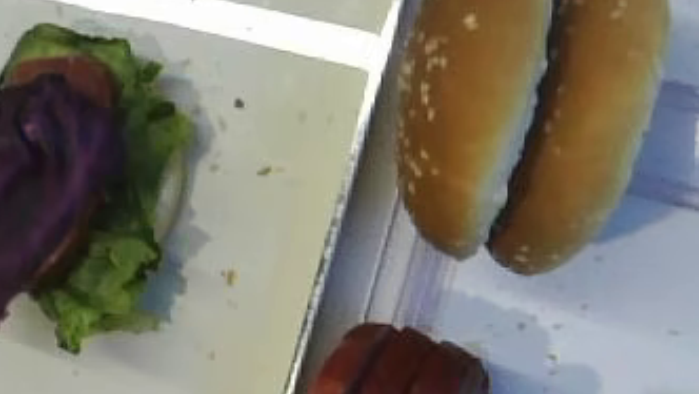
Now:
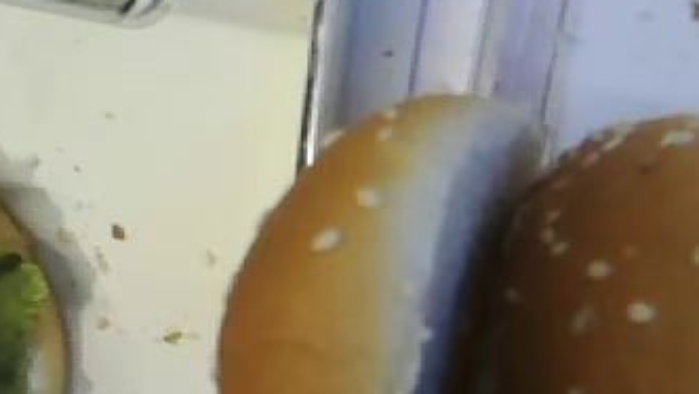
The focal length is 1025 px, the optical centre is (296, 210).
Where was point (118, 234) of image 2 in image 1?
[239, 105]
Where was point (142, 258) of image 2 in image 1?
[252, 120]
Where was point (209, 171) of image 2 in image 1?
[311, 60]
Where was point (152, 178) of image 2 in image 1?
[271, 66]
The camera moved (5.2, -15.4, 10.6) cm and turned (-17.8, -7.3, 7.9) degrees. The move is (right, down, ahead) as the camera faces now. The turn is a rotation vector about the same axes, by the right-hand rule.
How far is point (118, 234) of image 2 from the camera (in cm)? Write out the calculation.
In image 1: (239, 105)
Lens distortion: small
Without the rotation = (239, 105) rotated by (17.8, 7.3, -7.9) degrees = (333, -238)
Shift in y = -238 - 234 = -472 px
Pixels from centre = -238 - 210 = -448 px
Depth = (focal length * move down - pixels from centre * move ahead) / shift = (1025 * (-15.4) - (-448) * 10.6) / (-472) = (-15785 - (-4748.8)) / (-472) = -11036.2 / (-472) = 23.4 cm
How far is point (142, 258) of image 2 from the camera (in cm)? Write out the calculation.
In image 1: (252, 120)
Lens distortion: small
Without the rotation = (252, 120) rotated by (17.8, 7.3, -7.9) degrees = (349, -223)
Shift in y = -223 - 258 = -481 px
Pixels from centre = -223 - 210 = -433 px
Depth = (focal length * move down - pixels from centre * move ahead) / shift = (1025 * (-15.4) - (-433) * 10.6) / (-481) = (-15785 - (-4589.8)) / (-481) = -11195.2 / (-481) = 23.3 cm
